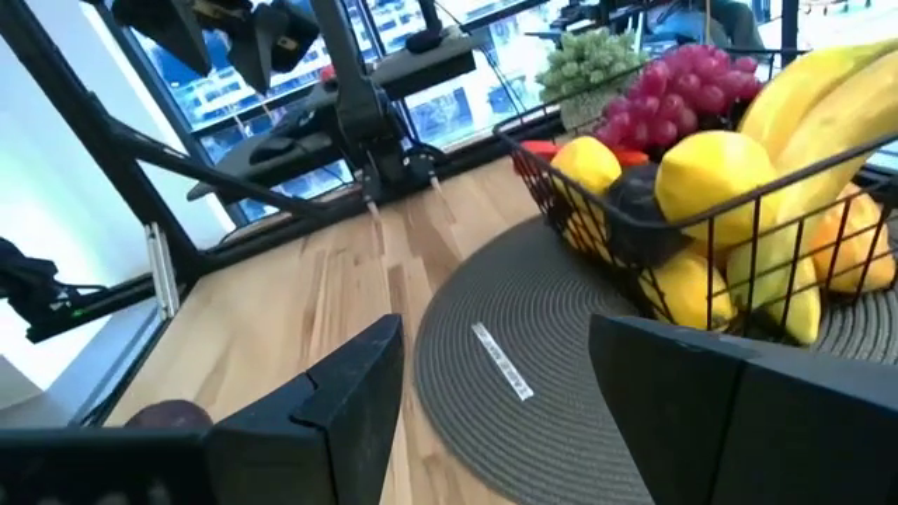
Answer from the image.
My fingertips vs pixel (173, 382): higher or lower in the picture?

The fingertips are higher in the picture.

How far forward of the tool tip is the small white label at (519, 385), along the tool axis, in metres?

I'd say 0.175 metres.

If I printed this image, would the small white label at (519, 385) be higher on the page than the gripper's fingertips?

No.

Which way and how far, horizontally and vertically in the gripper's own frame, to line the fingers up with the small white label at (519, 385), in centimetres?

Shift 3.2 centimetres to the right and 14.5 centimetres down.

